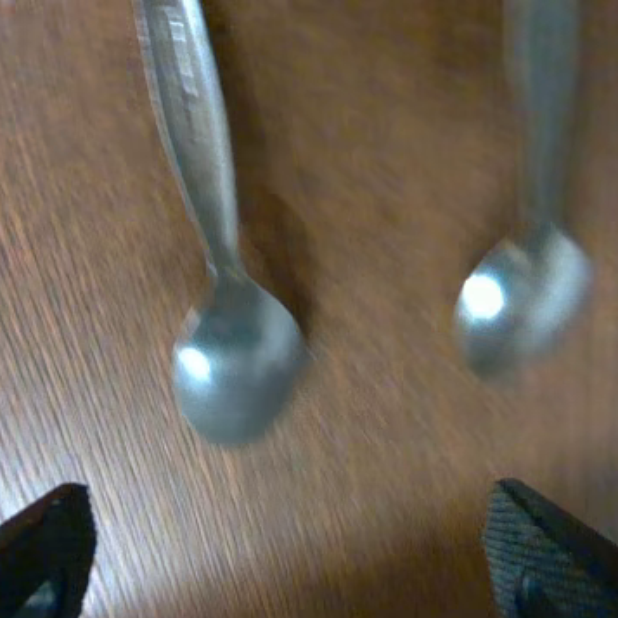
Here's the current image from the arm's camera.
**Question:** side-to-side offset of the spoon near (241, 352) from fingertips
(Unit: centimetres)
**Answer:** 1.1 left

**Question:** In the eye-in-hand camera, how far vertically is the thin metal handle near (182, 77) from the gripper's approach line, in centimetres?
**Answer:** 6.5 up

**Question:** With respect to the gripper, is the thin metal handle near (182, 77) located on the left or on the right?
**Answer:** left

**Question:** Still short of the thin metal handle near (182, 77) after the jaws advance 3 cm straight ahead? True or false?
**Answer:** true

